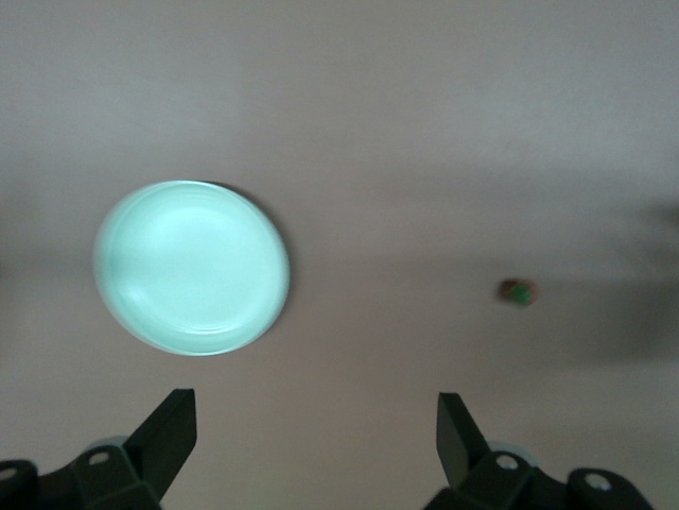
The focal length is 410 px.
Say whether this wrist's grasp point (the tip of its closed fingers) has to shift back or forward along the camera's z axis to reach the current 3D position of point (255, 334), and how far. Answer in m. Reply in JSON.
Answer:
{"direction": "forward", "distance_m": 0.304}

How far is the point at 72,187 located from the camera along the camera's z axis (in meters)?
0.441

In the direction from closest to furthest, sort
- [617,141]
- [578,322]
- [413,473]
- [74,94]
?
[74,94], [617,141], [578,322], [413,473]

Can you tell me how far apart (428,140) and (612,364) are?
0.381 m

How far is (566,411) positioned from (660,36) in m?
0.453

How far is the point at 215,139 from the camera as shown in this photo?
43.5 cm

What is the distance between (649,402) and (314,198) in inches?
20.60

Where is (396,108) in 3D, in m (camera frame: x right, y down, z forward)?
(0.057, -0.160, 0.436)

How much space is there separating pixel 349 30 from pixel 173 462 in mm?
415

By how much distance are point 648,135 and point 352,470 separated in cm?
54.5

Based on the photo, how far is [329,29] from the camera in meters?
0.413

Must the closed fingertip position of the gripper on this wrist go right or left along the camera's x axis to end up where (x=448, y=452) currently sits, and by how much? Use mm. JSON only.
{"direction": "right", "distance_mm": 45}

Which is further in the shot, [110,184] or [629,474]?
[629,474]

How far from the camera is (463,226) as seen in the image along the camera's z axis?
18.65 inches

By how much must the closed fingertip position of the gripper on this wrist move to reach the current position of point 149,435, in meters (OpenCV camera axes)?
(-0.045, -0.012, -0.048)

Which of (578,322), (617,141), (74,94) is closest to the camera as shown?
(74,94)

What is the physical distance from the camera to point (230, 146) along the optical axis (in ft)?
1.436

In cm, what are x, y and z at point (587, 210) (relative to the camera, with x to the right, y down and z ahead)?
(28.6, -5.7, 47.7)

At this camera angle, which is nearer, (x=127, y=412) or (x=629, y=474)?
(x=127, y=412)

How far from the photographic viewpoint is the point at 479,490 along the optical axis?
0.299 ft

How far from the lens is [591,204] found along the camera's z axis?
475 mm

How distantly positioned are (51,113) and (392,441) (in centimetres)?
55.0

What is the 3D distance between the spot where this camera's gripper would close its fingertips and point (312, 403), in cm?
38.0

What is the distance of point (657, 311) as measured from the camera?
516 millimetres

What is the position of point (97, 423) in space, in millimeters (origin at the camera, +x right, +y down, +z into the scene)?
(-312, 208, 517)

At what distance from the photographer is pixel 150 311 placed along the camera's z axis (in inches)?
18.47
